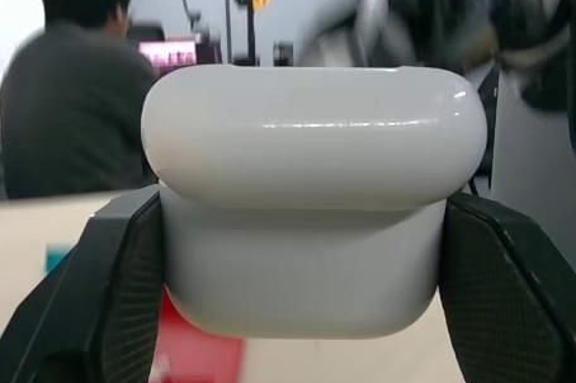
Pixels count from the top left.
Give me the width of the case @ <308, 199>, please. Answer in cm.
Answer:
4.9cm
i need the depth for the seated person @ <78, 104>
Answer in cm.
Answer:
90.6cm
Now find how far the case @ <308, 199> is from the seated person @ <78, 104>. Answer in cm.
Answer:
90.3cm
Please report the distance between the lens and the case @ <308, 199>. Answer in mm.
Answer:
79mm
